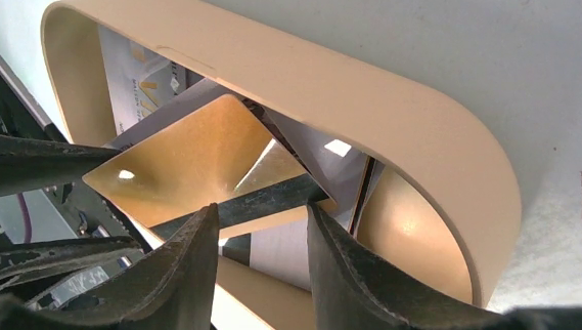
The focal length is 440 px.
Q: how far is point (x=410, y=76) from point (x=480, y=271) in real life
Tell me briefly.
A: 6.0 cm
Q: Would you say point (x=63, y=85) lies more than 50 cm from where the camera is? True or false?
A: False
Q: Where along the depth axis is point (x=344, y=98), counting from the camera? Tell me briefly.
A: I'd say 11.3 cm.
